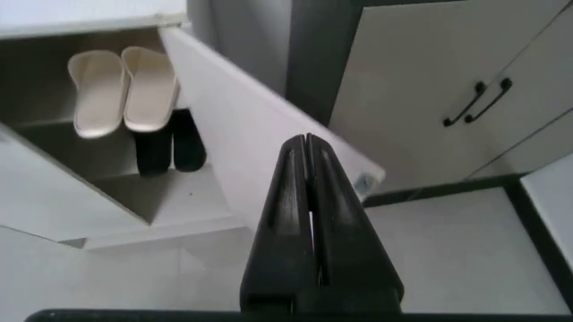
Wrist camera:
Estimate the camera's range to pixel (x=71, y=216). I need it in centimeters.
72.7 cm.
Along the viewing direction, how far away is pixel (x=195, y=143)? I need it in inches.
28.7 in.
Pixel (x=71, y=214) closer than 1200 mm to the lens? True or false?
True.
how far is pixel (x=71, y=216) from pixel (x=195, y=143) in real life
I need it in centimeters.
36.4 cm.
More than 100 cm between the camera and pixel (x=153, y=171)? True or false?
False.
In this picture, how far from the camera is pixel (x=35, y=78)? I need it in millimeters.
542 mm.
